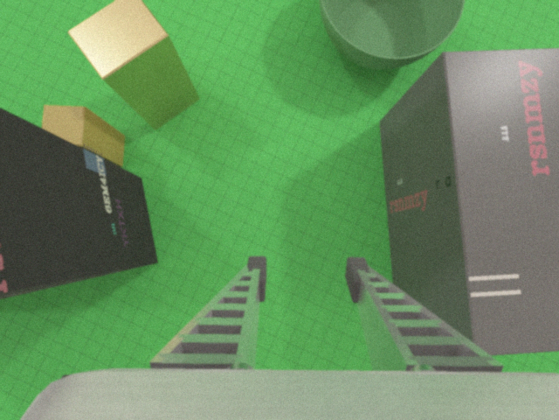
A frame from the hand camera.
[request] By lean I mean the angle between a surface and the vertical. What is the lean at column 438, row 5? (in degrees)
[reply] 24°.
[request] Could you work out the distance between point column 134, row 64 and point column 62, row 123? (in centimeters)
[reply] 6 cm.
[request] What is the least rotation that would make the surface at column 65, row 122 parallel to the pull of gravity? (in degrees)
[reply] 90°.
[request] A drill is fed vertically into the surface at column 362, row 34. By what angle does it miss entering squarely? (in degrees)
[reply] 0°.
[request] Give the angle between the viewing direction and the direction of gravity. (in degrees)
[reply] 6°.
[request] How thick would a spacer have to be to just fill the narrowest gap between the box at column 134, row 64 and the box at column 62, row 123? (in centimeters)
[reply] 2 cm.
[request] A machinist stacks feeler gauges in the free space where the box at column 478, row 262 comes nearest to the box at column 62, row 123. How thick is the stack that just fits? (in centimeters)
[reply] 19 cm.
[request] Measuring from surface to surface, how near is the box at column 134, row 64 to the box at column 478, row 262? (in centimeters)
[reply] 14 cm.
